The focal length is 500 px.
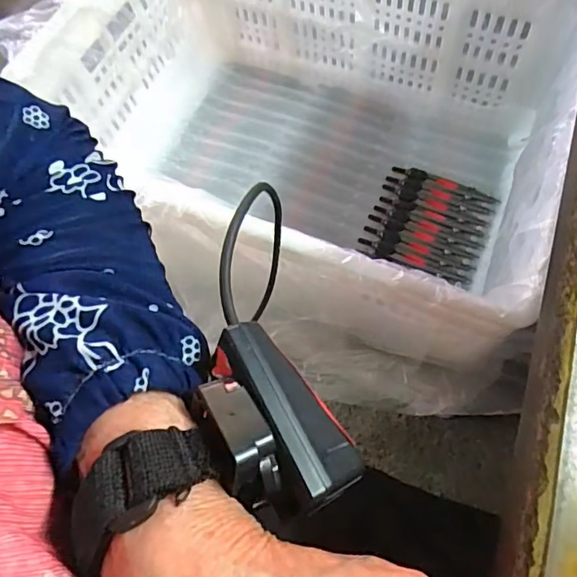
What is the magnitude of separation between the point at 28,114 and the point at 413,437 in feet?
2.401

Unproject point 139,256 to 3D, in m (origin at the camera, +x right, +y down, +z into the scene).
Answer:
(-0.065, -0.015, 0.222)

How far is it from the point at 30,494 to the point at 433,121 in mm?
591

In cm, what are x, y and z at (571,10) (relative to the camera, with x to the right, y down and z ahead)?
(26.3, -25.9, 43.0)

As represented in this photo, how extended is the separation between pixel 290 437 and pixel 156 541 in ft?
0.160

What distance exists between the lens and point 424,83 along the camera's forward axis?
0.580 metres

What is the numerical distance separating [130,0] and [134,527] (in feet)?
1.711

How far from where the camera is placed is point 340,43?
572mm

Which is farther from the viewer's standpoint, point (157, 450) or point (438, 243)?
point (438, 243)

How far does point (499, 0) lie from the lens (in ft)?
1.481

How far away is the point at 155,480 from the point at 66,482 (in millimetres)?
57

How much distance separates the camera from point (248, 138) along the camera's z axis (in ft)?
2.060

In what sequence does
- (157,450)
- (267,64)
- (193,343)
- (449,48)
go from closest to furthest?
(157,450)
(193,343)
(449,48)
(267,64)

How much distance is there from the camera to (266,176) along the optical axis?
0.613 m

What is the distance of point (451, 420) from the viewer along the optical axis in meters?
0.799

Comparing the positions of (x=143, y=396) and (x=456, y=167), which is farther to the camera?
(x=456, y=167)

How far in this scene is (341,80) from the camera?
639mm

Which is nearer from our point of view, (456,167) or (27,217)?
(27,217)

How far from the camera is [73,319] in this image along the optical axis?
0.614 feet

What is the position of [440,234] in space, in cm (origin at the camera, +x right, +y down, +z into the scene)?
(17.3, -6.3, 55.0)

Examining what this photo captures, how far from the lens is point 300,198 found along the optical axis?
0.596 metres

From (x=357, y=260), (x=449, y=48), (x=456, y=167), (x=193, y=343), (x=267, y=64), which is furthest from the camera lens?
(x=267, y=64)

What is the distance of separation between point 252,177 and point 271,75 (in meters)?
0.158
